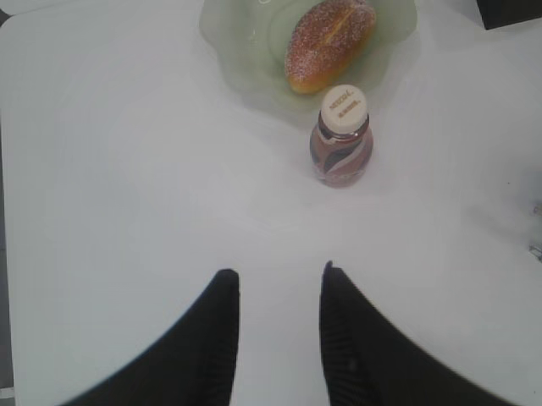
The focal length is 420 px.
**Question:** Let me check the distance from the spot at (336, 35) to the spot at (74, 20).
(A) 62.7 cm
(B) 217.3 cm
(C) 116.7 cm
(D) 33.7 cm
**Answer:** D

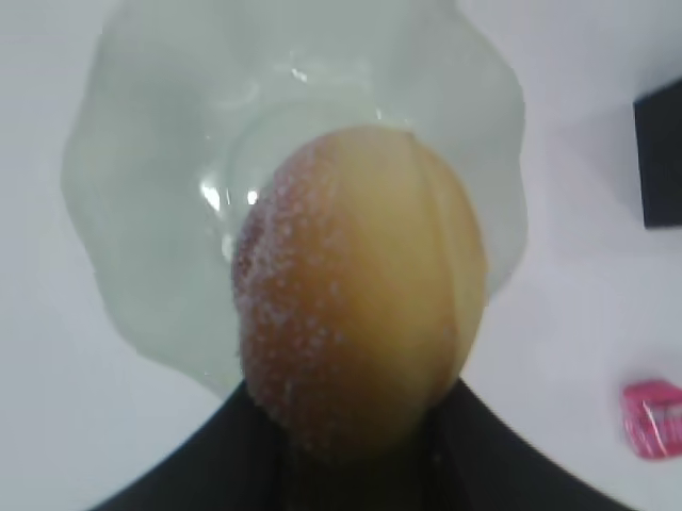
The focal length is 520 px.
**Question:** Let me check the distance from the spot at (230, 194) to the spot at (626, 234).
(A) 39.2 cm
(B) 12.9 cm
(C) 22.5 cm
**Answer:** C

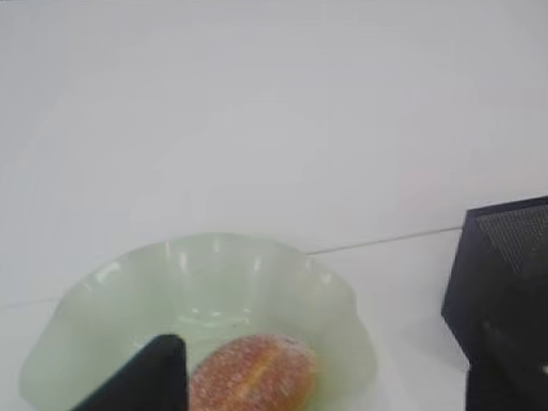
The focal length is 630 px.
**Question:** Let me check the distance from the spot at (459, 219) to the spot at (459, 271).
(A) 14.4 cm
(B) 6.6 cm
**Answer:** A

